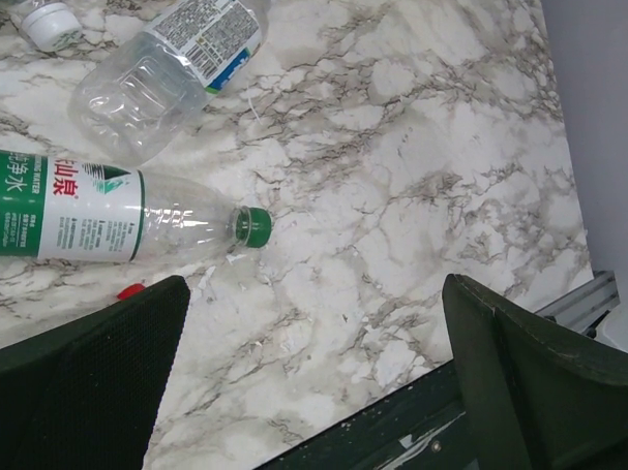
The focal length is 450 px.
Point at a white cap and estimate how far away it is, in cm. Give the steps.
Position in the image: (50, 25)
Edges: (33, 40), (72, 13)
Span in the image = √((72 − 33)² + (40 − 13)²) = 47 px
True span ≈ 2.9 cm
Distance from the camera = focal length × true span / span in the image = 450 × 2.9 / 47 = 27.8 cm
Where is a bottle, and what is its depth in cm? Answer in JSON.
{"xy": [147, 90], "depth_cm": 28.7}
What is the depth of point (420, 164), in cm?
52.5
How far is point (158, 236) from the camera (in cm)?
29.4
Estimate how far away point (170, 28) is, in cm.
29.9
